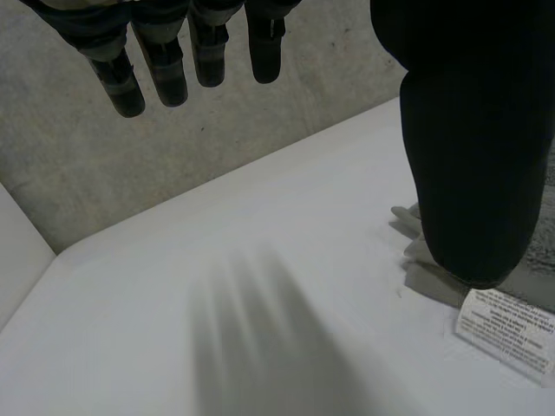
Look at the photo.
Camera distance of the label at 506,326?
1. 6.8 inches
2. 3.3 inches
1
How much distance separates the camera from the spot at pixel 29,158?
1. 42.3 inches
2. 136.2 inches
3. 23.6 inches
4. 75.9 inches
3
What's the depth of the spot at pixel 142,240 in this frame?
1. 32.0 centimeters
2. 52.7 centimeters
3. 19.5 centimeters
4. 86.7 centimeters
2
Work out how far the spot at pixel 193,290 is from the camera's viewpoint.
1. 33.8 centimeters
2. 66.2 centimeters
1
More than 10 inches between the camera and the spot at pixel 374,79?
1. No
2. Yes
2
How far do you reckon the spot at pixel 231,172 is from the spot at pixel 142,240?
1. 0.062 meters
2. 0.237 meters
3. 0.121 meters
2
